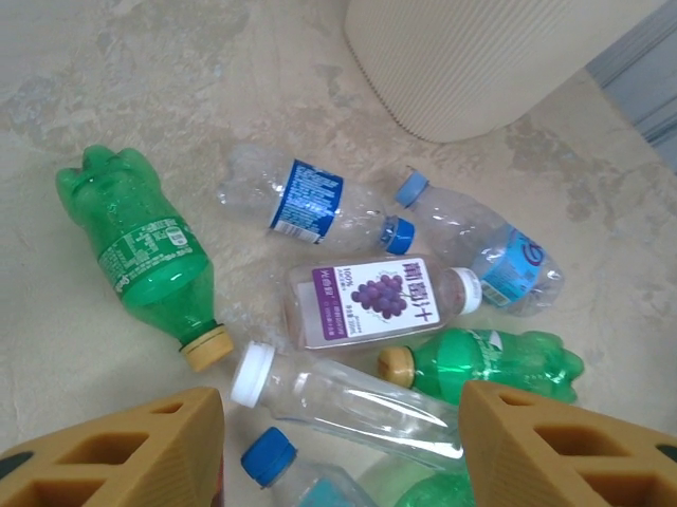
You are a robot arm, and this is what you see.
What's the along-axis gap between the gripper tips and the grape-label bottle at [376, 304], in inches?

7.3 in.

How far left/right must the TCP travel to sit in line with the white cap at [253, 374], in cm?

Left 5.1 cm.

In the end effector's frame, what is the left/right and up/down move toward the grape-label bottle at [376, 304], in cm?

Right 2.8 cm / down 9.7 cm.

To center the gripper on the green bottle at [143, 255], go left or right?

Left.

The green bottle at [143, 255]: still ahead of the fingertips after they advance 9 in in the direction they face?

No.

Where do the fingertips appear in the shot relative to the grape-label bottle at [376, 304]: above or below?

Below.

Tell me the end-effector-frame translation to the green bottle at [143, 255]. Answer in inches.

Left 4.6 in / down 1.5 in / forward 5.9 in.

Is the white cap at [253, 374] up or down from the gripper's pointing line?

Down.

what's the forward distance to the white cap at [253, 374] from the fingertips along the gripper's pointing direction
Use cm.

12.1 cm.

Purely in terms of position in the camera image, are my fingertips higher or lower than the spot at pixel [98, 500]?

Higher.

